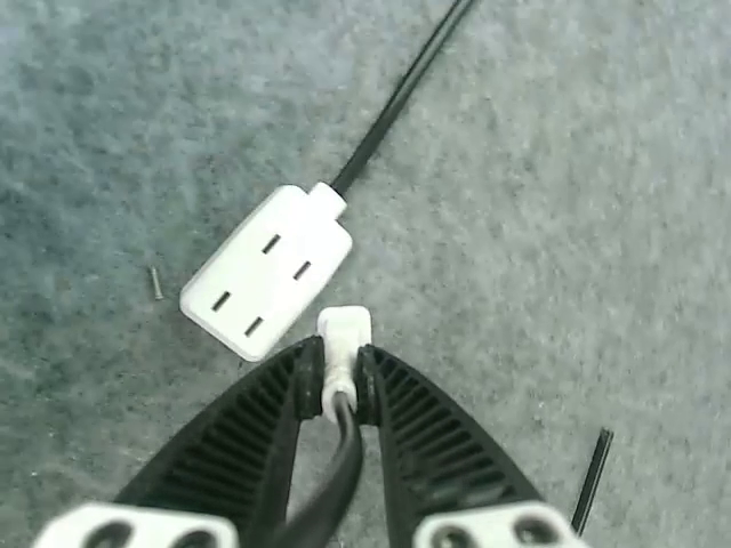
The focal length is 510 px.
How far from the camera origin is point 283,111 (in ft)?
0.552

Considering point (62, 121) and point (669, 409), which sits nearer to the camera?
point (62, 121)

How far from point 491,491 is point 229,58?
144mm

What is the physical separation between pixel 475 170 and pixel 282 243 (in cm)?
8.2

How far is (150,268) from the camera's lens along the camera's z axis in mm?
160

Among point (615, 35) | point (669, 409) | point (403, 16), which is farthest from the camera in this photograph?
point (669, 409)

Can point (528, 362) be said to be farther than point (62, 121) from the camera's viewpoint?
Yes

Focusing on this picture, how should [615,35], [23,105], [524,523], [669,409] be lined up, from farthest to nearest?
[669,409], [615,35], [23,105], [524,523]

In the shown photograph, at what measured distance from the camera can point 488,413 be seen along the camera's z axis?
0.672ft

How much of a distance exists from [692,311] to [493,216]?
0.113m

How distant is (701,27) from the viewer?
22.2cm

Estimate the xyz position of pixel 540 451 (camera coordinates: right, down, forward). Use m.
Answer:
(0.068, 0.074, 0.215)

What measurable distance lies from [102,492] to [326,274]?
0.322ft

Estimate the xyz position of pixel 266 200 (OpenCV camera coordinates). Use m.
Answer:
(-0.036, -0.024, 0.168)

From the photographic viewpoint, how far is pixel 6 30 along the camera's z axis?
14.2cm

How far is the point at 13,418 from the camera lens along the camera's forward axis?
15.2 centimetres

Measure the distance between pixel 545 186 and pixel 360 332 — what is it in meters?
0.104

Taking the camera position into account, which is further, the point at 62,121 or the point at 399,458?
the point at 62,121

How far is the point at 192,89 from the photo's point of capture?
6.26 inches

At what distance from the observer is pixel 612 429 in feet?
0.746

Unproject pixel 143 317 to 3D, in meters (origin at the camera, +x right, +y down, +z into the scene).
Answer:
(-0.073, 0.013, 0.161)

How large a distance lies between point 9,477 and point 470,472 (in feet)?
0.472

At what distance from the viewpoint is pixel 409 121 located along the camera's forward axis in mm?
182
